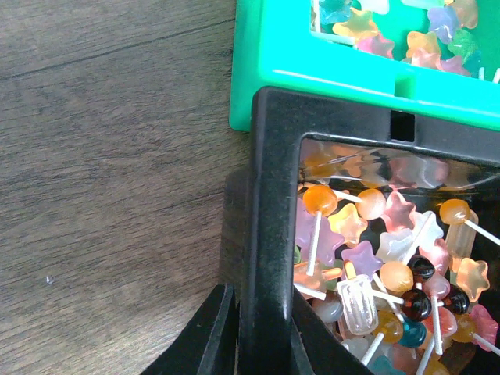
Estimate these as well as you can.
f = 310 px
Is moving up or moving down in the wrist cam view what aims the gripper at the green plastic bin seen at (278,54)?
Up.

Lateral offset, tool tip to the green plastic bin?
Right: 5 mm.

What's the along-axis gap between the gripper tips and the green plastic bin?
9 mm.

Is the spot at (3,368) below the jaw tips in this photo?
Yes.

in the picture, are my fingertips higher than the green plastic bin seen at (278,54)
No.

